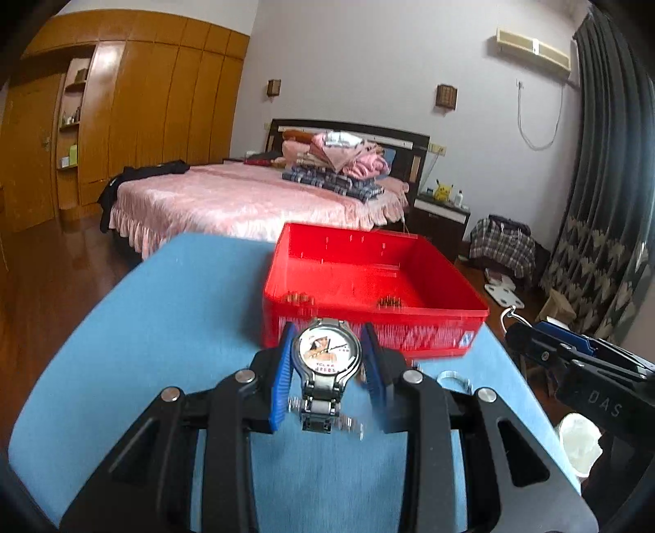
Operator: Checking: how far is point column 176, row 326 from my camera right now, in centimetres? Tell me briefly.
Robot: The camera is separated from point column 176, row 326 by 23.7 cm.
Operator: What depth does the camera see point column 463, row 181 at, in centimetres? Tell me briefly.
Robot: The camera is separated from point column 463, row 181 by 199.7 cm.
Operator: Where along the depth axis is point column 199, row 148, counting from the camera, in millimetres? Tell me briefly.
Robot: Point column 199, row 148 lies at roughly 2819 mm from the camera.
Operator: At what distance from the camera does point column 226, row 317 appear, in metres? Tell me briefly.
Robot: The range from the camera to point column 226, row 317 is 0.271 m.
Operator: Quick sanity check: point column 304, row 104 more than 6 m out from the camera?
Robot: Nope.
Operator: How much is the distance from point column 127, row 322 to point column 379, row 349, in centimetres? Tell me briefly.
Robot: The estimated distance from point column 379, row 349 to point column 127, row 322 is 28.7 cm.
